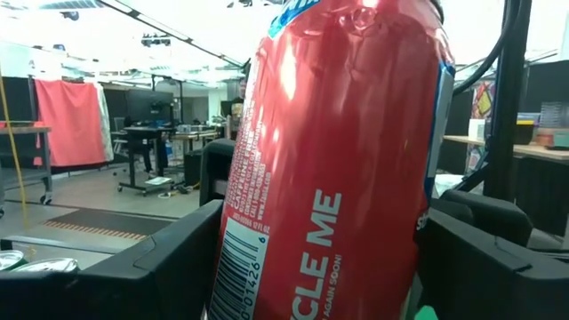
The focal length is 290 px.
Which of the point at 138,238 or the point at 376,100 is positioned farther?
the point at 138,238

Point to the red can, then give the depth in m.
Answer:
[346,169], 0.069 m

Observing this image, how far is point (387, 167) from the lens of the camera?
0.229ft

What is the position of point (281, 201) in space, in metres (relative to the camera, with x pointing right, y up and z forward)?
(-0.001, -0.009, 0.071)

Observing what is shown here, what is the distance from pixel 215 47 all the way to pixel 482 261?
543.1cm

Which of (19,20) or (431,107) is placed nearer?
(431,107)

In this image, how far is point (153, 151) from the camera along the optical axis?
14.621 ft

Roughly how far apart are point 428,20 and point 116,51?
19.421 ft

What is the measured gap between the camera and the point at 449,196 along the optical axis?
153 millimetres

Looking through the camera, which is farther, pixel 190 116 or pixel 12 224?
pixel 190 116

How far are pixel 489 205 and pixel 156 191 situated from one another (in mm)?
4357

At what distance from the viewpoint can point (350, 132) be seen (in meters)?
0.068

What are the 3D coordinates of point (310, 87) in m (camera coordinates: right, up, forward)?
(0.006, 0.018, 0.071)

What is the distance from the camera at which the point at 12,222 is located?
2878mm

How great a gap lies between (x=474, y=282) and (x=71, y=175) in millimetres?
5886

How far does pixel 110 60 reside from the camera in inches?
191.90

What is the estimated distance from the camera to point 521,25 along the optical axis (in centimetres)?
54.5

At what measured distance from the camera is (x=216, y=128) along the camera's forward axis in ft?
17.288
